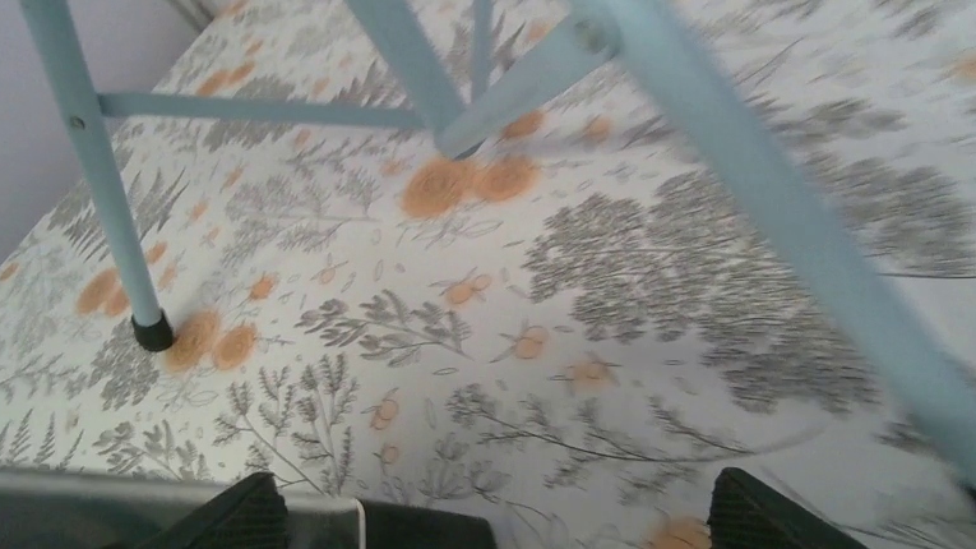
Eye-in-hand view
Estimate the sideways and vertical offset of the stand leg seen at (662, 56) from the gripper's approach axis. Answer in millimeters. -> It's 27 mm right and 71 mm up in the gripper's frame.
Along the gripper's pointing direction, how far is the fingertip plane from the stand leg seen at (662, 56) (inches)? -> 1.4 in from the fingertips.
